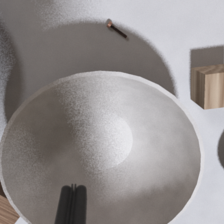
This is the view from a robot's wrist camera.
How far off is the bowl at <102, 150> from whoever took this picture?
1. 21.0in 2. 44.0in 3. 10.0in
3
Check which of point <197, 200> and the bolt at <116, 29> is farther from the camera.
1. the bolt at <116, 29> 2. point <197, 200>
2
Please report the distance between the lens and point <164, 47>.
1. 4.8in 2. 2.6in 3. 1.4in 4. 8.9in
4
